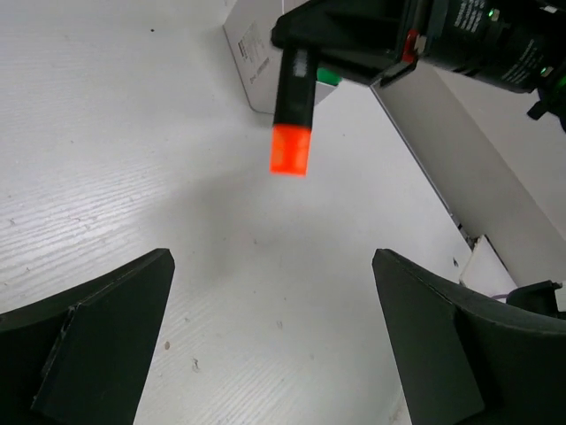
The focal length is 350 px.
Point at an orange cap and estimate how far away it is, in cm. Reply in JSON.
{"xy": [292, 139], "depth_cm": 22.7}
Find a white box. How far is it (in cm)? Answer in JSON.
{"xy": [250, 22], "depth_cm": 41.2}
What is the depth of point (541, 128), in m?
0.585
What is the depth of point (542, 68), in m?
0.240
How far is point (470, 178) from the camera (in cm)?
69.1
